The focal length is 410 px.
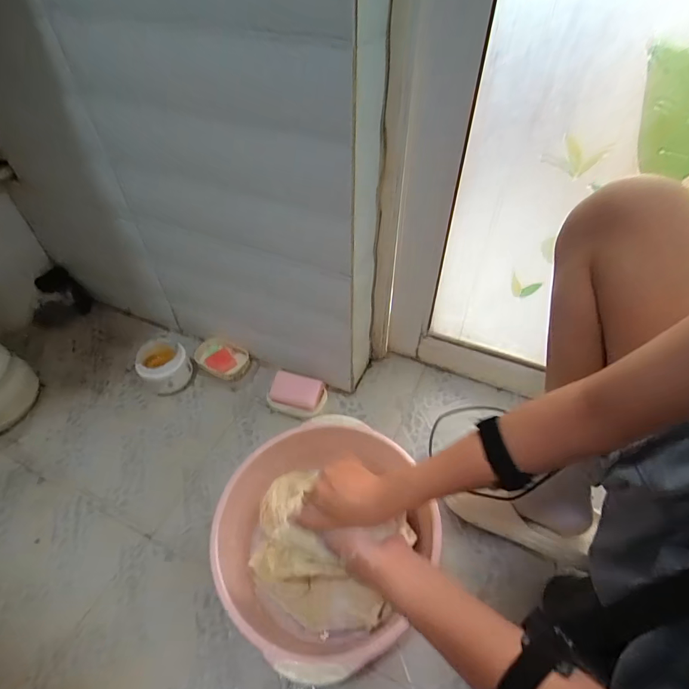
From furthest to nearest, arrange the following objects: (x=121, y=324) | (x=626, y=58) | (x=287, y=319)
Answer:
(x=121, y=324)
(x=287, y=319)
(x=626, y=58)

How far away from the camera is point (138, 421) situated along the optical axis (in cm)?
85.9

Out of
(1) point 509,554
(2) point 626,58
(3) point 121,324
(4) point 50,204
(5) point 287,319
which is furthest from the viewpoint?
(3) point 121,324

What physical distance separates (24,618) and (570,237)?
3.000 feet

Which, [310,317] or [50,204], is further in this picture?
[50,204]

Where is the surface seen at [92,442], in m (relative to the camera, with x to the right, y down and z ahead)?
(-0.504, 0.195, 0.813)

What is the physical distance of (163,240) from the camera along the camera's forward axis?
2.651ft

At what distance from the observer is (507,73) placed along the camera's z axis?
0.512 meters

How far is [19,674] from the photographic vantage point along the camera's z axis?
22.24 inches

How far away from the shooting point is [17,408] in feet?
2.767

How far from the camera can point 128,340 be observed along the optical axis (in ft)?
3.362

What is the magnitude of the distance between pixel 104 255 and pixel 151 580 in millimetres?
717

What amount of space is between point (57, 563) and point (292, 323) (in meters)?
0.562

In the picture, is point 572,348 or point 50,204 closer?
point 572,348

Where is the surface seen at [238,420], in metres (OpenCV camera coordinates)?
(-0.219, 0.156, 0.842)

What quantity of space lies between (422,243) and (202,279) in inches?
17.98

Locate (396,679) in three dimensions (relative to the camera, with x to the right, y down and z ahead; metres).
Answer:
(0.069, 0.450, 0.546)

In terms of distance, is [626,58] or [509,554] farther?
[509,554]

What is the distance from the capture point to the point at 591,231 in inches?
16.35

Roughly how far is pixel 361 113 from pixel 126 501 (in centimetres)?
74.9

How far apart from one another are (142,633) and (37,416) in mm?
534

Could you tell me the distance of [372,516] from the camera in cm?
44.8

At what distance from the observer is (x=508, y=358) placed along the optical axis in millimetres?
834
